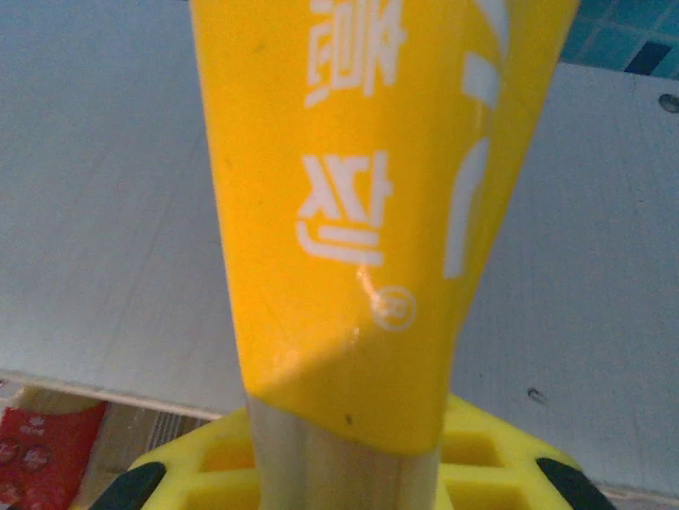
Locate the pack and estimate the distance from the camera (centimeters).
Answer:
(371, 211), 4.8 centimeters

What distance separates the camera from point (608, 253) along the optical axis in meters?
0.16

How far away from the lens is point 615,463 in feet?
0.42

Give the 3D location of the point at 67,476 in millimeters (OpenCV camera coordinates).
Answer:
(-226, 179, 339)

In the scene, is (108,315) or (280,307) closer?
(280,307)

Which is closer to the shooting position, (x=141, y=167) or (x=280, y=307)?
(x=280, y=307)

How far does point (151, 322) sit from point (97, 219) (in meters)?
0.05

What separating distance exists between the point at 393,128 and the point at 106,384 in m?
0.13

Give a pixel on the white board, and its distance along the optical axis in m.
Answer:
(106,211), 0.158 m

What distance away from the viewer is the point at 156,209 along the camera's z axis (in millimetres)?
160

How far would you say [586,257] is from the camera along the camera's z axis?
162 millimetres

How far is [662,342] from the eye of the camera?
14.7cm

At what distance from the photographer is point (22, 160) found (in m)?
0.17

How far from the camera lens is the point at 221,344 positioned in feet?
0.45

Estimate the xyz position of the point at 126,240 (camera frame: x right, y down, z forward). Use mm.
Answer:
(-79, -7, 153)

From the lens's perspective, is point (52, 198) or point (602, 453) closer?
point (602, 453)

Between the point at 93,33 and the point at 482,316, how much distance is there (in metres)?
0.22

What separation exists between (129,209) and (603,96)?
0.23 meters

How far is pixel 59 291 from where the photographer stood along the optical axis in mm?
142
